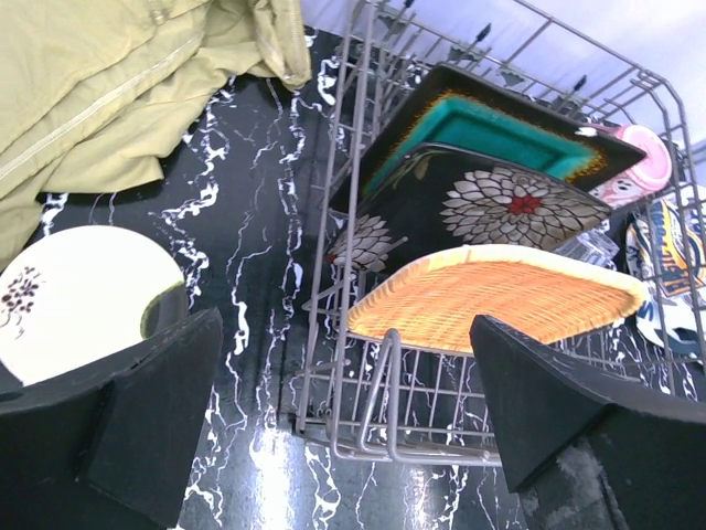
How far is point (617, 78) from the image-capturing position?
597 millimetres

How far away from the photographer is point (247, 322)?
43.6 centimetres

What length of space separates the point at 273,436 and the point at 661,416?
0.40 m

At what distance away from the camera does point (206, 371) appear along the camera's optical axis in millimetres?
134

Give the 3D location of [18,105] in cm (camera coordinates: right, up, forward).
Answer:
(-29.1, 14.1, 36.8)

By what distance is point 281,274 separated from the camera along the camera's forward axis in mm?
463

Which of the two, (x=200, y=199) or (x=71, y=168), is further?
(x=200, y=199)

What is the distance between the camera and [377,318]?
1.243 ft

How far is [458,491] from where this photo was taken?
476 mm

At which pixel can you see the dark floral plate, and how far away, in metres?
(485, 204), 0.370 metres

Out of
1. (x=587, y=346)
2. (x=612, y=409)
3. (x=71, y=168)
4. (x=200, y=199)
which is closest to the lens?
(x=612, y=409)

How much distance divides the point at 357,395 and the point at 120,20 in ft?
1.43

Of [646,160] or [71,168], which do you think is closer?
[71,168]

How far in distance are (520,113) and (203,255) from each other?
31.8 cm

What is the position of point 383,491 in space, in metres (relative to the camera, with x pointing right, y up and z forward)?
(0.030, -0.232, 0.444)

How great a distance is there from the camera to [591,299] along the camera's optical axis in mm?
335

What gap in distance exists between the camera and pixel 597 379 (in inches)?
3.52

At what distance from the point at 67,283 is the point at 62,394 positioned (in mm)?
367
